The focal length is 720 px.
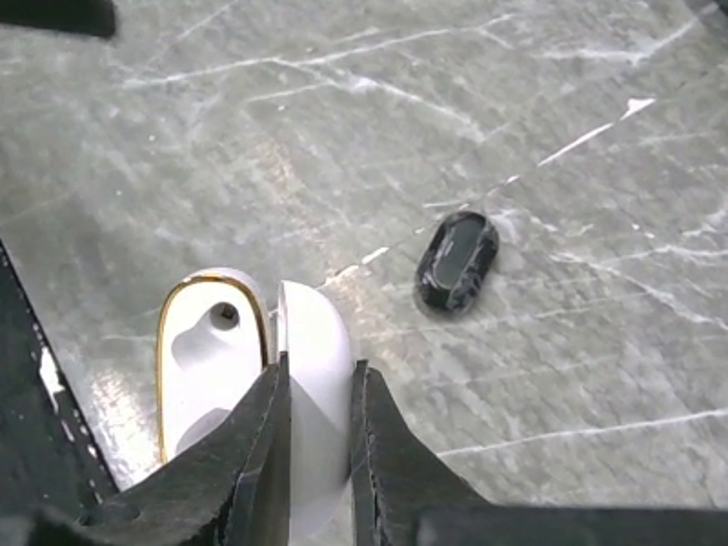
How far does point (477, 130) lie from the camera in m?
0.49

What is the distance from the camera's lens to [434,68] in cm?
50.6

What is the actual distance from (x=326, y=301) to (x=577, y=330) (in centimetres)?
33.8

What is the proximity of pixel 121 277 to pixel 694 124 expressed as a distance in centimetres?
39.7

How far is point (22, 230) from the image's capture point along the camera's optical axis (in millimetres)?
461

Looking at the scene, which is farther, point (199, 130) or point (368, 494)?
point (199, 130)

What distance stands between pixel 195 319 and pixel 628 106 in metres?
0.43

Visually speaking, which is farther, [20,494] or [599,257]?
[599,257]

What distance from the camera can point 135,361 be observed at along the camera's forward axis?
43.5 centimetres

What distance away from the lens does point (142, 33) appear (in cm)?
51.1

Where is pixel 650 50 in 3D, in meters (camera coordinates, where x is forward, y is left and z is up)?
(0.515, -0.203, 0.158)

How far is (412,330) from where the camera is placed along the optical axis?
445mm

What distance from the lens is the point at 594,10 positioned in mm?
525

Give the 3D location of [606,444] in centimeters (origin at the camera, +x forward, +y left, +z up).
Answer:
(42.5, -14.4, -10.2)

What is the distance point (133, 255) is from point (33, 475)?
14.6cm

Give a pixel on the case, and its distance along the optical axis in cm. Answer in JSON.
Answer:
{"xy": [204, 381], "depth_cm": 14.8}

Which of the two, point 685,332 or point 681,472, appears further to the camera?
point 685,332

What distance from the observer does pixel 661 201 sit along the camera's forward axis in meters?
0.48
